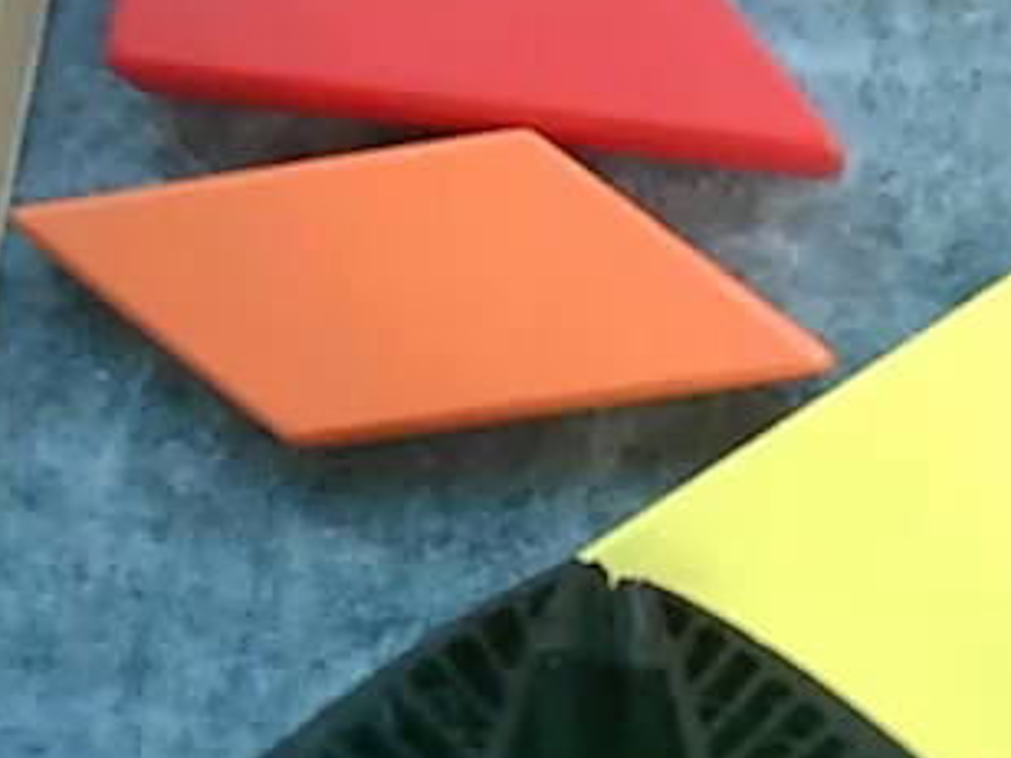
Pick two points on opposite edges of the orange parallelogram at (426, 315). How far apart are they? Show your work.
Actual span: about 2.6 cm
Opposite edges: (402, 146), (444, 432)
Apparent span = sqrt((444 - 402)^2 + (432 - 146)^2) = 289 px
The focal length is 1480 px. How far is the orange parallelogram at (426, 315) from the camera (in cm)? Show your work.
Distance = focal length * actual span / apparent span = 1480 * 2.6 / 289 = 13.3 cm
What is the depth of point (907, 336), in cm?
13.8
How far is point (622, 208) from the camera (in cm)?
13.1
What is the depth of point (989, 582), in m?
0.126
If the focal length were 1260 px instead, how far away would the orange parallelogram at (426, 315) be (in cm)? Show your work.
Distance = focal length * actual span / apparent span = 1260 * 2.6 / 289 = 11.3 cm
